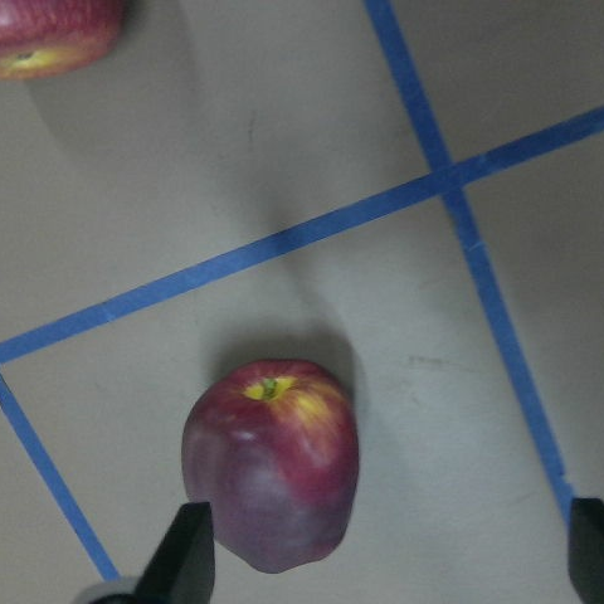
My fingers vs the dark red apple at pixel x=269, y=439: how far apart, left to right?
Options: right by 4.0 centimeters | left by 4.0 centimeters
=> left by 4.0 centimeters
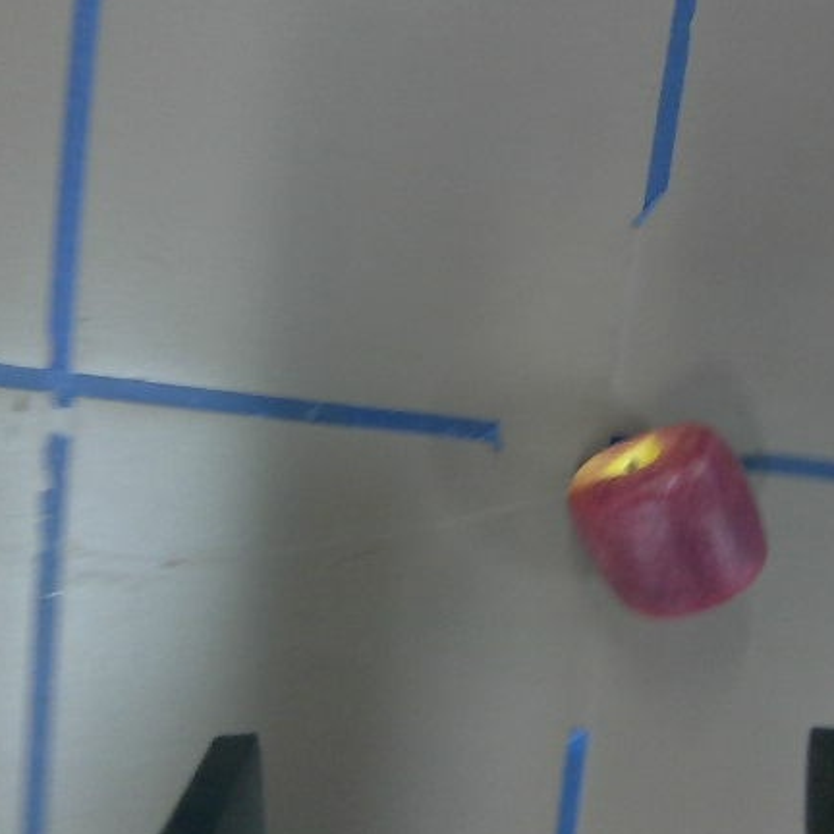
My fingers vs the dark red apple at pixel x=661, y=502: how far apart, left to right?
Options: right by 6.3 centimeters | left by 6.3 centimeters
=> right by 6.3 centimeters
